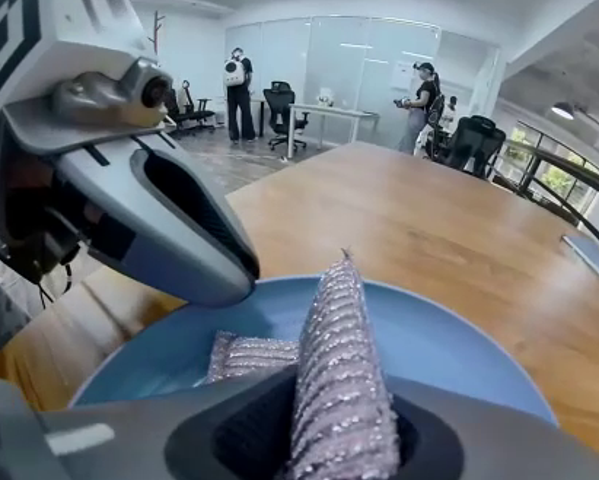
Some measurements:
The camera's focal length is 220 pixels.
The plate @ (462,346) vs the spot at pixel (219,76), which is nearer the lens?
plate @ (462,346)

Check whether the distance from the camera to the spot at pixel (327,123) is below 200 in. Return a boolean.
true

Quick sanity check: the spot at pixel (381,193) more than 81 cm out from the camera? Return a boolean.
false

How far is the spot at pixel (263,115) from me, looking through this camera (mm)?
3976

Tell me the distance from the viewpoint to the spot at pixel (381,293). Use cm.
13.0

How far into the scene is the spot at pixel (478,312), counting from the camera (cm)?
15.6

